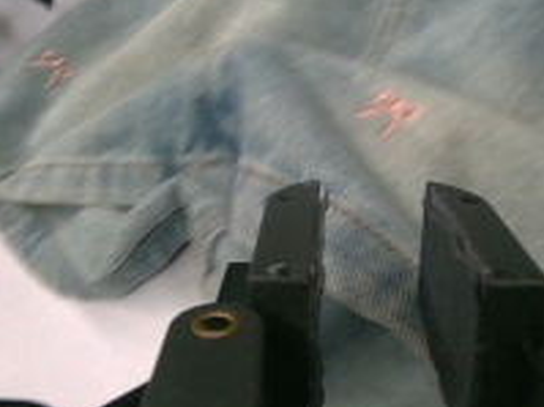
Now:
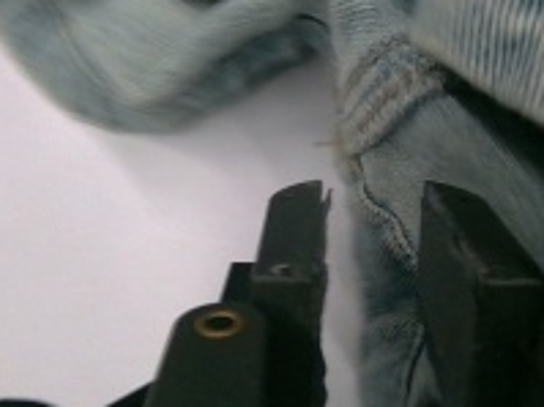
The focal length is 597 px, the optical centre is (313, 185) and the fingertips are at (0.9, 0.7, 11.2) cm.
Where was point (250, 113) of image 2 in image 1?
[174, 275]
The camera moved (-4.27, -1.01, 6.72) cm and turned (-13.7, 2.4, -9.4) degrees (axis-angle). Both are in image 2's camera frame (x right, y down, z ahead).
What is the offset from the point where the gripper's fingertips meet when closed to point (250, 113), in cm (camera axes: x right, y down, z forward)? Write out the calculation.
Same point in image 1: (174, 275)
Lens distortion: small
Corrected for the turn = (174, 275) rotated by (13.7, -2.4, 9.4) degrees = (147, 106)
Shift in x = 147 - 250 = -103 px
Pixels from centre = 147 - 313 = -166 px
Depth = (focal length × move right - pixels from centre × move ahead) / shift = (597 × (-4.27) - (-166) × 6.72) / (-103) = (-2549.19 - (-1115.52)) / (-103) = -1433.67 / (-103) = 13.9 cm
Right of the camera = (x - centre x) × depth / focal length = (250 - 313) × 13.9 / 597 = -1.5 cm
Down from the camera = (y - centre y) × depth / focal length = (113 - 185) × 13.9 / 597 = -1.7 cm
From the fingertips = (right, down, depth) - fingertips = (-1.5, -1.7, 13.9) - (0.9, 0.7, 11.2) = (-2.4, -2.4, 2.7) cm
Between the fingers? no
